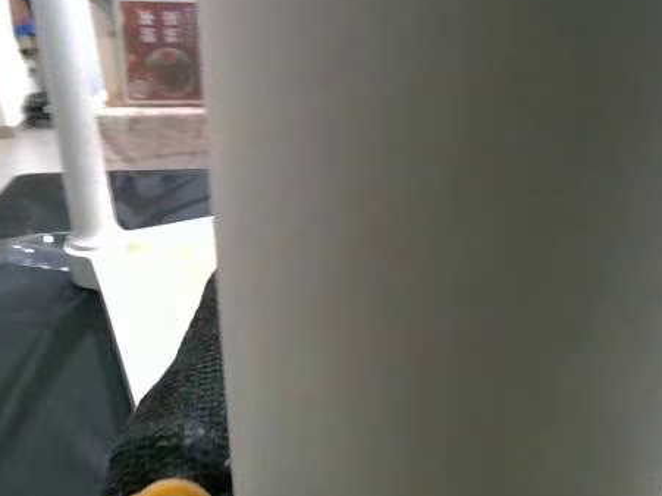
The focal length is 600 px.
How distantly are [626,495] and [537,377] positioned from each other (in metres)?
0.021

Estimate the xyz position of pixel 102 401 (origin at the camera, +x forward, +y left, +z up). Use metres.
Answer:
(0.382, 0.148, -0.099)

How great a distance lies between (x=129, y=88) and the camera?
1069mm

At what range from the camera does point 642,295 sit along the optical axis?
0.170ft

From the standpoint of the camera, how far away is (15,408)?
373 millimetres

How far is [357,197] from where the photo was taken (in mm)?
50

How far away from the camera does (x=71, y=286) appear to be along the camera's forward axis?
0.500 meters

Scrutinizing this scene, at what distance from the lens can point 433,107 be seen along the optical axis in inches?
1.82

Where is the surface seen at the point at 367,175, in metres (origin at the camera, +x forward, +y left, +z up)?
(0.049, -0.003, 0.006)

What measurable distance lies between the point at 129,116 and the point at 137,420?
1047 millimetres

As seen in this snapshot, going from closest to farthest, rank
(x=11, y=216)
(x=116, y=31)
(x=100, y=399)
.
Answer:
(x=100, y=399) → (x=11, y=216) → (x=116, y=31)

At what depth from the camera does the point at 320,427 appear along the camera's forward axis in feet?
0.199

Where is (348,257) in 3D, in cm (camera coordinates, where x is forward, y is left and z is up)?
(5.2, -0.2, -0.1)

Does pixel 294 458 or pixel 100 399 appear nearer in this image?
pixel 294 458

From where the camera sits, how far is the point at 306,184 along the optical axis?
0.052 meters

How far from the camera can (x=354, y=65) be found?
4.7 centimetres

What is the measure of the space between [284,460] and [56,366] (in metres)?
0.398

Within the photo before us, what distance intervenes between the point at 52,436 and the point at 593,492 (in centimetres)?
36.2

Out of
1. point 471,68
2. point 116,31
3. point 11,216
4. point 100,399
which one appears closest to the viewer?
point 471,68

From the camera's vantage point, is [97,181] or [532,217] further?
[97,181]

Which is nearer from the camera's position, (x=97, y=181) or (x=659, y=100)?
(x=659, y=100)

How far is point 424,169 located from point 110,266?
1.487ft

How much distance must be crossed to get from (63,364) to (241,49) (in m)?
0.415
